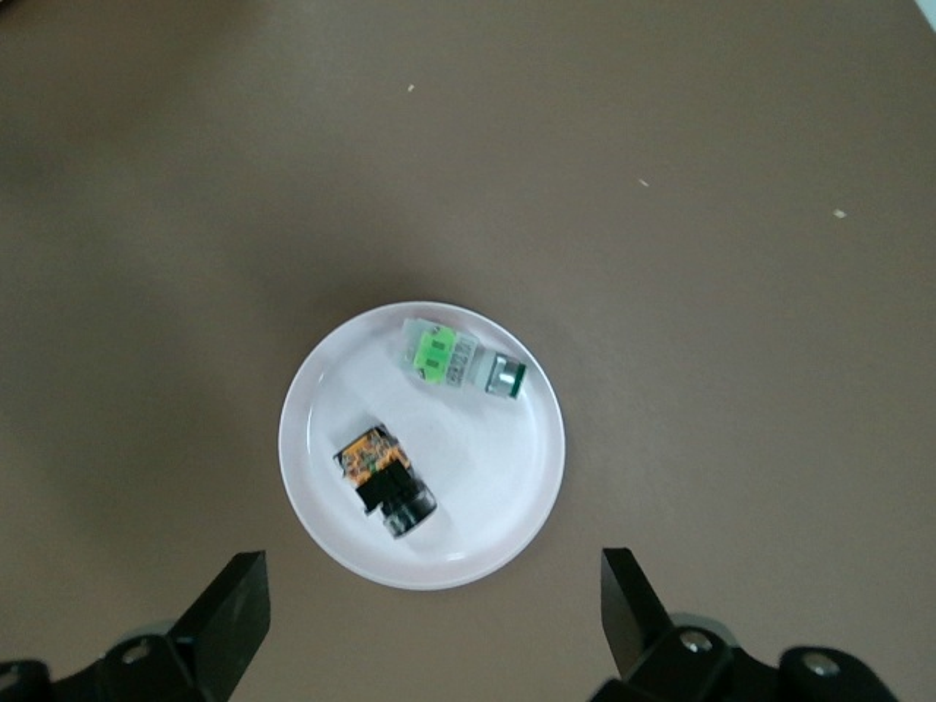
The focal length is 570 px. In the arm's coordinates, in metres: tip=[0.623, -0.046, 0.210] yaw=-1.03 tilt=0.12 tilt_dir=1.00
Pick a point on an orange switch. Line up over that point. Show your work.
Orange switch: at (385, 481)
Spot straight below the gripper: (470, 441)
Error right in the image ≈ -0.052 m
Error up in the image ≈ -0.021 m
Image right, in the arm's axes = (cos(yaw), sin(yaw)) = (cos(-1.03), sin(-1.03)) = (0.515, -0.857)
Image up, in the arm's axes = (-sin(yaw), cos(yaw)) = (0.857, 0.515)
Move = error right * image right + error up * image up = -0.052 * (0.515, -0.857) + (-0.021) * (0.857, 0.515) = (-0.045, 0.034) m
Target = tip + move = (0.623, -0.046) + (-0.045, 0.034) = (0.578, -0.012) m
Distance to move = sqrt((-0.045)^2 + 0.034^2) = 0.056 m
Already lined up (within 0.02 m)? 0.056 >= 0.02, so no
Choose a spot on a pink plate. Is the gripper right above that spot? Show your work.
Pink plate: at (329, 395)
Spot straight below the gripper: (470, 441)
Error right in the image ≈ -0.094 m
Error up in the image ≈ 0.031 m
Image right, in the arm's axes = (cos(yaw), sin(yaw)) = (cos(-1.03), sin(-1.03)) = (0.515, -0.857)
Image up, in the arm's axes = (-sin(yaw), cos(yaw)) = (0.857, 0.515)
Move = error right * image right + error up * image up = -0.094 * (0.515, -0.857) + 0.031 * (0.857, 0.515) = (-0.022, 0.097) m
Target = tip + move = (0.623, -0.046) + (-0.022, 0.097) = (0.601, 0.051) m
Distance to move = sqrt((-0.022)^2 + 0.097^2) = 0.099 m
Lined up (within 0.02 m)? 0.099 >= 0.02, so no
